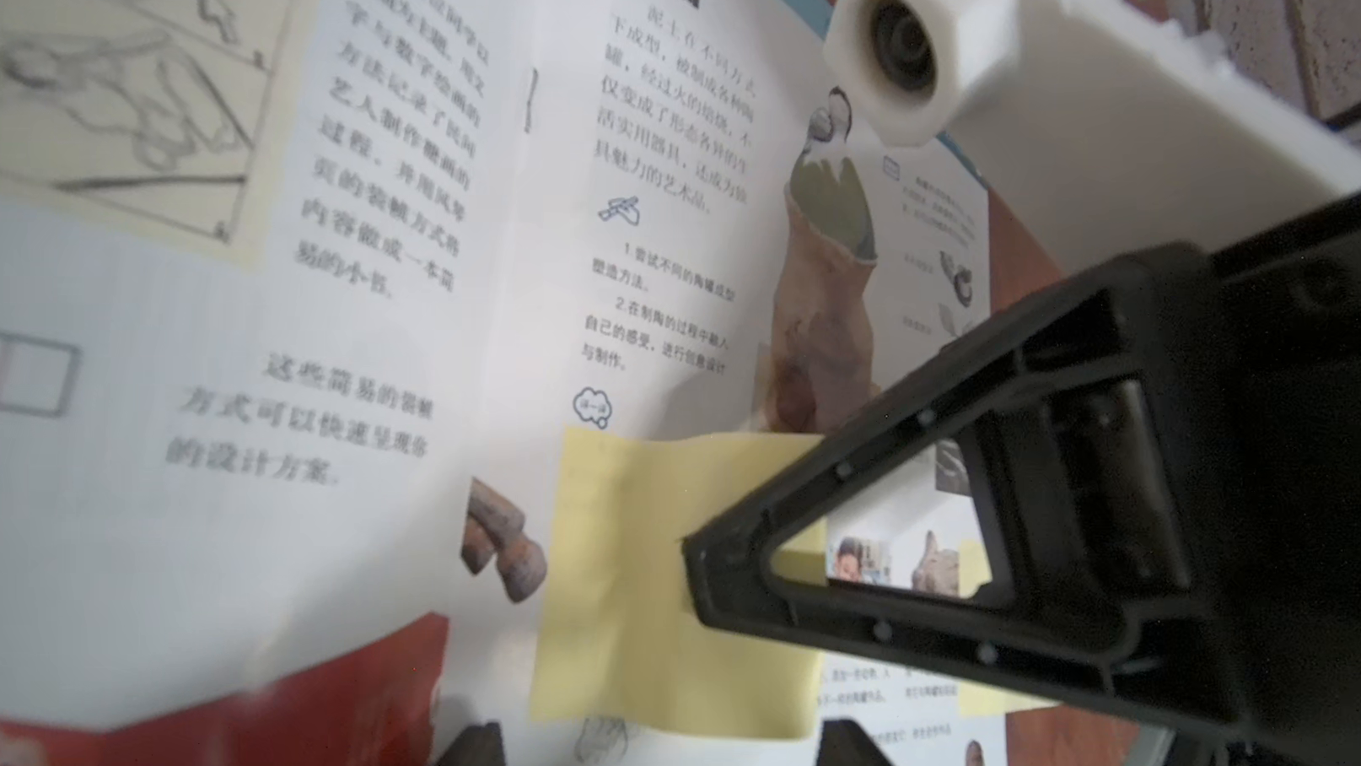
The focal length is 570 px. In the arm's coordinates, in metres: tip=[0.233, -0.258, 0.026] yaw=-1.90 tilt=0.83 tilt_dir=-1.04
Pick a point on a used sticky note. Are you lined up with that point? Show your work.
Used sticky note: pixel (632, 600)
Where the gripper would land if lowered straight down: (628, 704)
Offset right in the image ≈ 0.001 m
Offset up in the image ≈ 0.018 m
Image right, in the arm's axes = (cos(yaw), sin(yaw)) = (cos(-1.90), sin(-1.90)) = (-0.323, -0.946)
Image up, in the arm's axes = (-sin(yaw), cos(yaw)) = (0.946, -0.323)
Move = offset right · image right + offset up · image up = 0.001 · (-0.323, -0.946) + 0.018 · (0.946, -0.323) = (0.017, -0.007) m
Goal = tip + move = (0.233, -0.258) + (0.017, -0.007) = (0.250, -0.265) m
Length of the move = √(0.017² + (-0.007)²) = 0.018 m
Lined up (within 0.02 m)? 0.018 < 0.02, so yes
